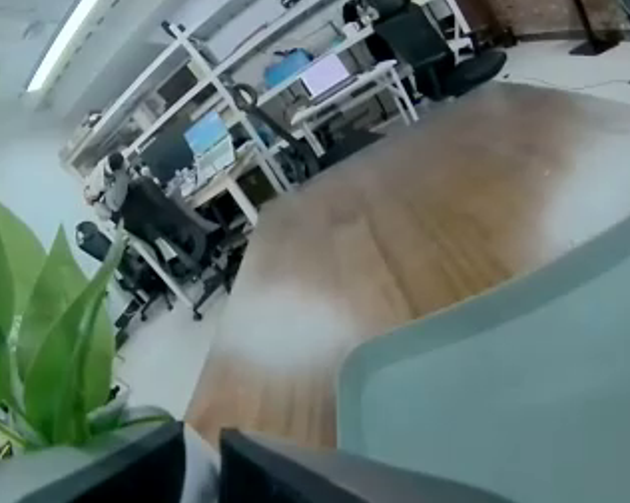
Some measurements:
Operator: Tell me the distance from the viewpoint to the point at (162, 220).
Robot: Somewhere near 1.63 m.
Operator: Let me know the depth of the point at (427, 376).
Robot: Roughly 0.20 m from the viewpoint.
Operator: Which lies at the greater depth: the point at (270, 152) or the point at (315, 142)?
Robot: The farther one is the point at (270, 152).
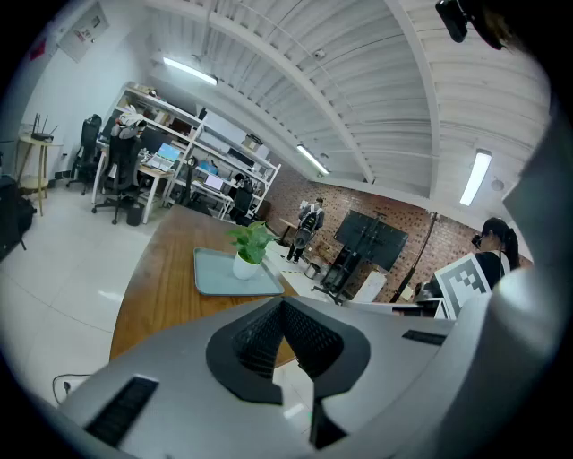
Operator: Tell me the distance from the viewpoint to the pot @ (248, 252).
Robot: Somewhere near 0.45 m.
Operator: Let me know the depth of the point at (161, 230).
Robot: Roughly 0.45 m from the viewpoint.
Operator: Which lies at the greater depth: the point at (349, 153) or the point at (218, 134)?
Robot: The farther one is the point at (349, 153).
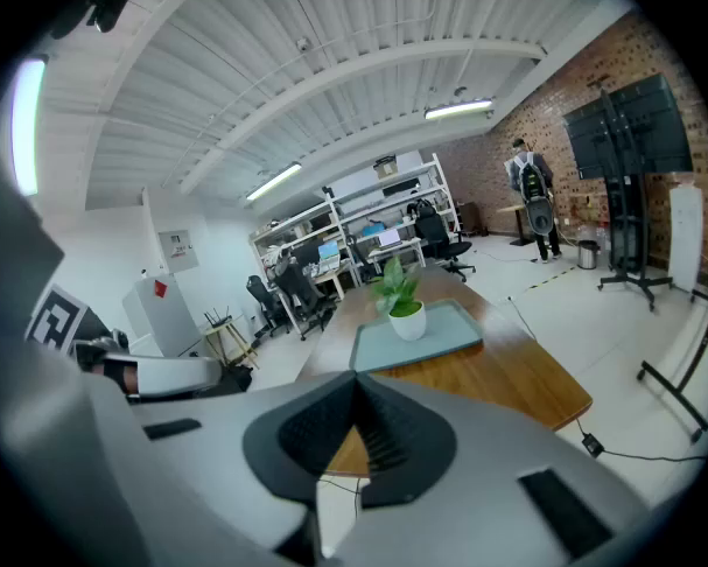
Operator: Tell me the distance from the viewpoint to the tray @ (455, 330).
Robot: Somewhere near 0.42 m.
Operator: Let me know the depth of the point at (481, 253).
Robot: Roughly 3.02 m from the viewpoint.
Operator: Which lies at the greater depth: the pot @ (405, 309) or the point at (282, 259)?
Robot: The farther one is the point at (282, 259).
